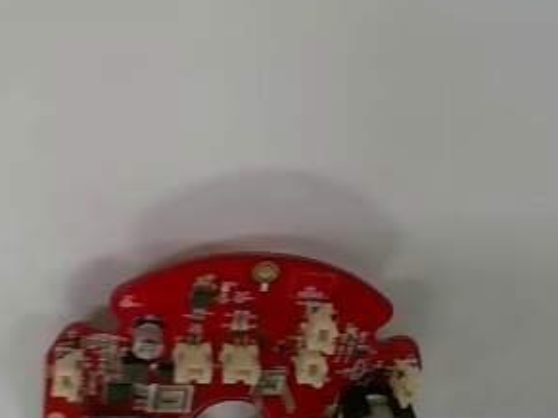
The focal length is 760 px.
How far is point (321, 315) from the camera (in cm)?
17.2
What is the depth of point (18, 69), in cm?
15.8
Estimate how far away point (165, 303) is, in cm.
16.7
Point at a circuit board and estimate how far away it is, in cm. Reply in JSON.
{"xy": [217, 376], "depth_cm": 17.9}
